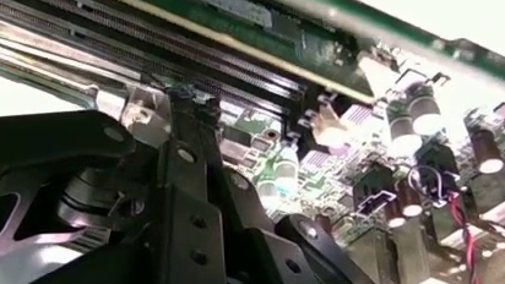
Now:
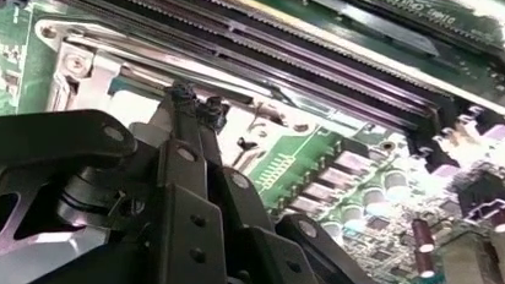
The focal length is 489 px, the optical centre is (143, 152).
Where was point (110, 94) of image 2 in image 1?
out of view
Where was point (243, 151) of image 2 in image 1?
hidden
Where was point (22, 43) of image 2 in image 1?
out of view
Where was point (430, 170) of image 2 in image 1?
[299, 157]
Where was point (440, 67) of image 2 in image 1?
[270, 38]
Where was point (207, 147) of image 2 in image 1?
on the gripper
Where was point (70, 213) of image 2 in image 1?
on the gripper
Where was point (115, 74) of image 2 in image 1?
out of view
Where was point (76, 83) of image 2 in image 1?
out of view
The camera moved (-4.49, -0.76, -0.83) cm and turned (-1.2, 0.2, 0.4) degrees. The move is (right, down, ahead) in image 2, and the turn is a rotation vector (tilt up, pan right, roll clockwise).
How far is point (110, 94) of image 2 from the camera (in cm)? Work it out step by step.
Match in image 1: out of view, so can't triangulate
Estimated depth ≈ 17.2 cm
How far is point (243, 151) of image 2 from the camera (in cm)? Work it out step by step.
Match in image 1: hidden, so can't triangulate
Estimated depth ≈ 18.2 cm
